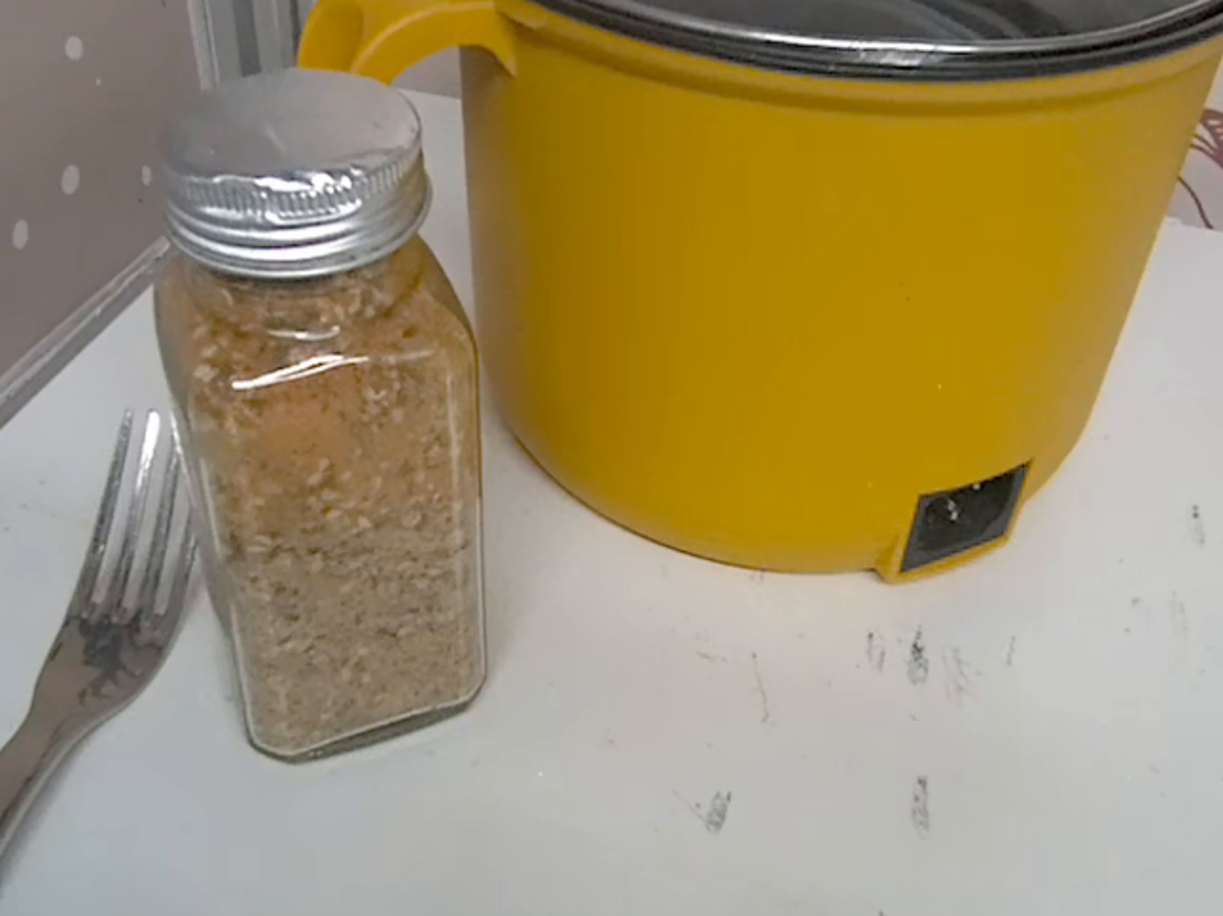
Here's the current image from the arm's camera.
If the robot turned its wrist camera as little as possible so that the spice jar ended up dead centre, would it turn right or left?
=> left
To back away from the spice jar, should the gripper move toward the right or left side of the image?
=> right
